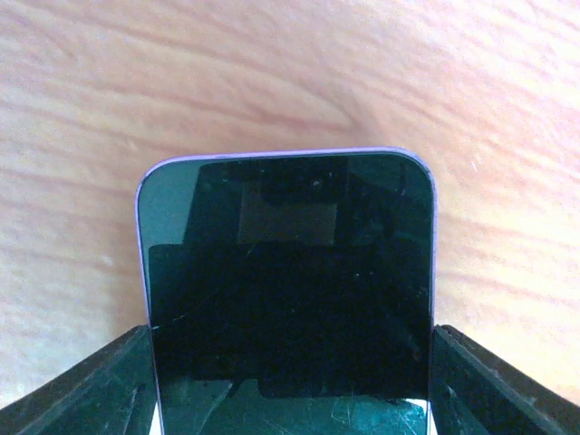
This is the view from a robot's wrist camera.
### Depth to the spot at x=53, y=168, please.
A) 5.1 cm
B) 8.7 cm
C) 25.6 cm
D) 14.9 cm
B) 8.7 cm

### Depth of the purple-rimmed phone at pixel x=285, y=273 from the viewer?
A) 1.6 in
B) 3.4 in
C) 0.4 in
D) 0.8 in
B) 3.4 in

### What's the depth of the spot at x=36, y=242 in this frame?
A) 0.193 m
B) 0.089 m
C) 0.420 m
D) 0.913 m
B) 0.089 m

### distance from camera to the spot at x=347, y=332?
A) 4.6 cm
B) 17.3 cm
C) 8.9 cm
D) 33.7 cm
C) 8.9 cm

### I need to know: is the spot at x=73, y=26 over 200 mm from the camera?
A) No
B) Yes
A) No

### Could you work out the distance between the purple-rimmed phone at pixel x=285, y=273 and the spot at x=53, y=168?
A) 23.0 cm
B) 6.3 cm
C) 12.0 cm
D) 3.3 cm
B) 6.3 cm

